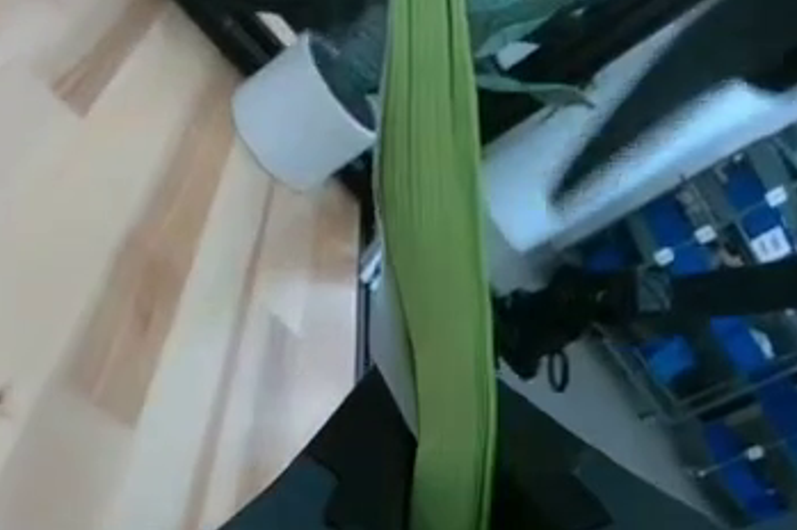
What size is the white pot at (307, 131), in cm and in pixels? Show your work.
Actual span ≈ 9.2 cm
Opposite edges: (264, 67), (340, 167)
Span in the image = √((340 - 264)² + (167 - 67)²) = 126 px
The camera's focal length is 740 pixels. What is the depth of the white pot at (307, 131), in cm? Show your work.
Distance = focal length × actual span / span in the image = 740 × 9.2 / 126 = 54.0 cm
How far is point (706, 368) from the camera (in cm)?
480.4
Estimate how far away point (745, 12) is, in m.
0.14
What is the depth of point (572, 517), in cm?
6.1
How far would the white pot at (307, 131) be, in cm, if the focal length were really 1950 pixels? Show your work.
Distance = focal length × actual span / span in the image = 1950 × 9.2 / 126 = 142.4 cm
